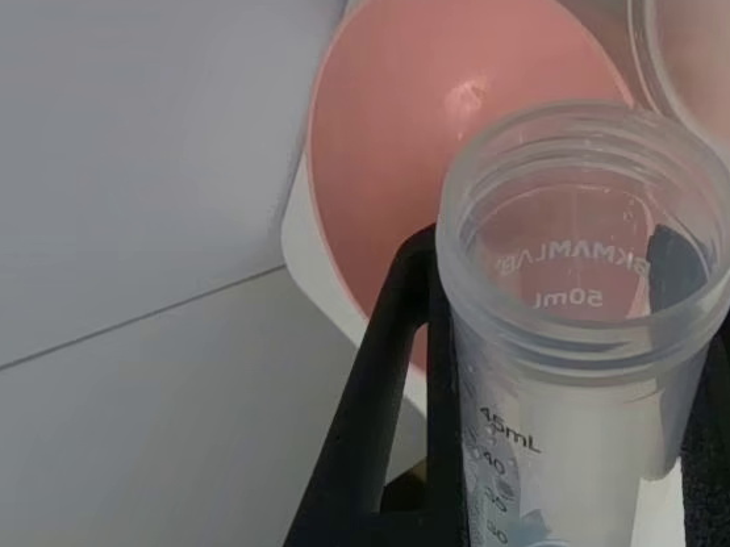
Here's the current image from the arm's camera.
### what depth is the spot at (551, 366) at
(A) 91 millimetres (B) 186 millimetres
A

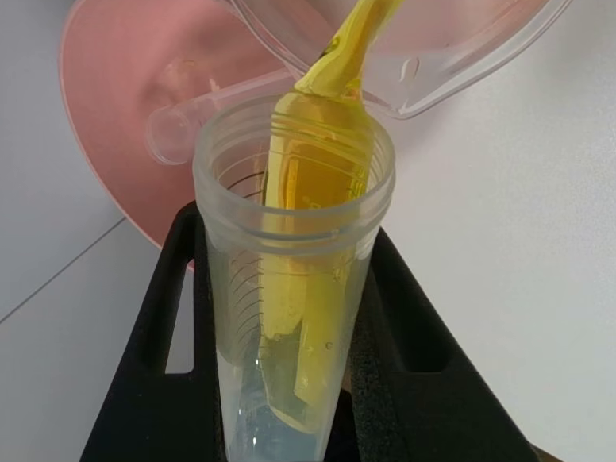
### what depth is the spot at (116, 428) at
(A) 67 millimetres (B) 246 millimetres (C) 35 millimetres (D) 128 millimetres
A

